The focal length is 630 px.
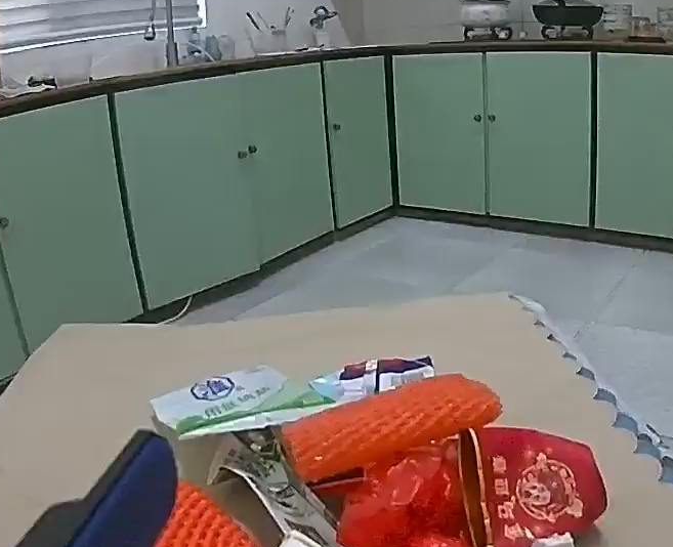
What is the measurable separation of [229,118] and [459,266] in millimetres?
947

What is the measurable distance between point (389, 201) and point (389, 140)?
0.27m

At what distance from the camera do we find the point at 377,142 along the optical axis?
2.68 meters

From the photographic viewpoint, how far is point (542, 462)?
344 mm

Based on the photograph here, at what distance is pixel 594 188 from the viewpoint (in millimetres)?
2226

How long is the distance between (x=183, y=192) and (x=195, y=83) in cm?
34.4

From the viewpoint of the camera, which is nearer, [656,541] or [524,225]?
[656,541]

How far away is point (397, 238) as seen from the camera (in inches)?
100.99

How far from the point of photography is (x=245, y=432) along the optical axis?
0.41 meters

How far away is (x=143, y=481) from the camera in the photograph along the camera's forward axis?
0.10 meters

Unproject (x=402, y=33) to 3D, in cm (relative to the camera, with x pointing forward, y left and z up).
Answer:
(315.0, -31.8, 126.8)

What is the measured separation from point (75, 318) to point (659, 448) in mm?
1664

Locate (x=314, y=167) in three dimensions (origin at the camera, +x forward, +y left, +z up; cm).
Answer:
(241.0, 8.7, 40.6)

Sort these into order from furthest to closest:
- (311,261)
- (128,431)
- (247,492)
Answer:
(311,261) > (128,431) > (247,492)

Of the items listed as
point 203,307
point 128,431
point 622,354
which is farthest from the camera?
point 203,307

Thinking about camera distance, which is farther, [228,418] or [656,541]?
[228,418]

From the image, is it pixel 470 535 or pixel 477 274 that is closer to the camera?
pixel 470 535

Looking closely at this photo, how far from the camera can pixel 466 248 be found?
2352 millimetres

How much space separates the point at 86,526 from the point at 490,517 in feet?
0.93

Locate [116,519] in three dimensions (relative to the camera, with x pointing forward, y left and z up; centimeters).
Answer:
(9.0, 3.6, -3.8)

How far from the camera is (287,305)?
6.653 ft

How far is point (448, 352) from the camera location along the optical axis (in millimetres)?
568

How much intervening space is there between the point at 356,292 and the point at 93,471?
1.63 m
